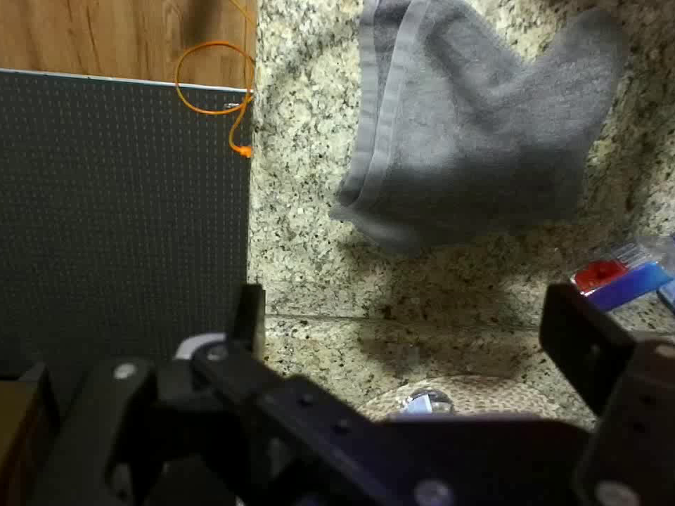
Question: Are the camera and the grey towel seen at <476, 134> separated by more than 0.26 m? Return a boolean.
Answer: True

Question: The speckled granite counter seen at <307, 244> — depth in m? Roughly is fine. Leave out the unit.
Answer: 0.7

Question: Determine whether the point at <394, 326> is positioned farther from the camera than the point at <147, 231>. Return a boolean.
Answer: False

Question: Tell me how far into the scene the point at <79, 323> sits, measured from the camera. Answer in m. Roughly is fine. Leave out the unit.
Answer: 1.8

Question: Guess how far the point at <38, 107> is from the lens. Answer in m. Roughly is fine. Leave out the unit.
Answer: 1.4

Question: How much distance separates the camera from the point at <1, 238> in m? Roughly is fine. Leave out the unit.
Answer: 1.6

